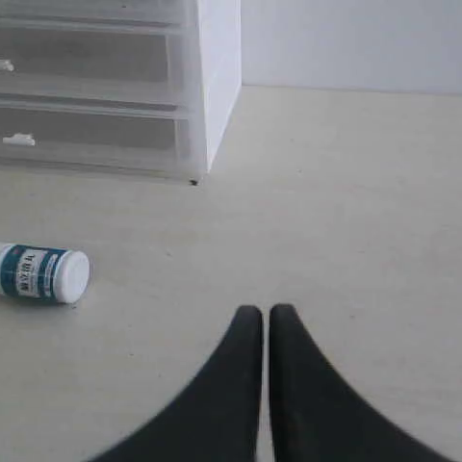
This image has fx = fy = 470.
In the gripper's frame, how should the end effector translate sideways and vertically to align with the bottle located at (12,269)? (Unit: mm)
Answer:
left: 170; down: 77
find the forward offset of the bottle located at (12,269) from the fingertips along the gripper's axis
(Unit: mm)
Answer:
187
